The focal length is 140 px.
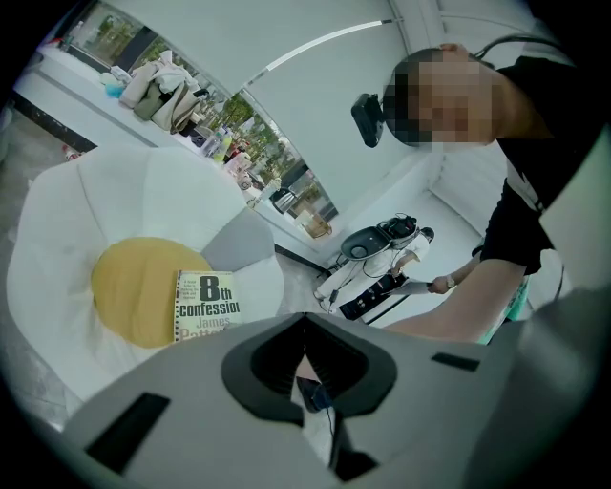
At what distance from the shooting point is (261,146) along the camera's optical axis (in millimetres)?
1189

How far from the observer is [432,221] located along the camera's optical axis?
214.1 cm

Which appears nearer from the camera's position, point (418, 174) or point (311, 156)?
point (311, 156)

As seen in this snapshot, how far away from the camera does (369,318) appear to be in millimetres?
1961

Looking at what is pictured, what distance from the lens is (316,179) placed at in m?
1.39

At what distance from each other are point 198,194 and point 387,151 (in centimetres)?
200.1

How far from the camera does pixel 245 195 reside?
96.9 cm

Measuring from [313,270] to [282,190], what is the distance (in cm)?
138.5

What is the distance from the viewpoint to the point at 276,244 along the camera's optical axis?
1.52 m

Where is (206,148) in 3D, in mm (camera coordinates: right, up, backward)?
(-588, 572, -667)

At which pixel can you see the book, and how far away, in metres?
[202, 305], 0.329 metres

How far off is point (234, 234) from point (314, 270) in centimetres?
182.8

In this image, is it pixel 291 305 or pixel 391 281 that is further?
pixel 391 281

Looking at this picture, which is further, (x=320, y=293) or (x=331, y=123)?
(x=320, y=293)

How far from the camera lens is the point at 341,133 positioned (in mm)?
1110

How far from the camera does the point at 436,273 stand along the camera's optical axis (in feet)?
6.39

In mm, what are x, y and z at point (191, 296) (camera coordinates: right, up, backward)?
(-311, -143, -322)

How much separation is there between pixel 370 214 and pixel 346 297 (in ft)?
3.99
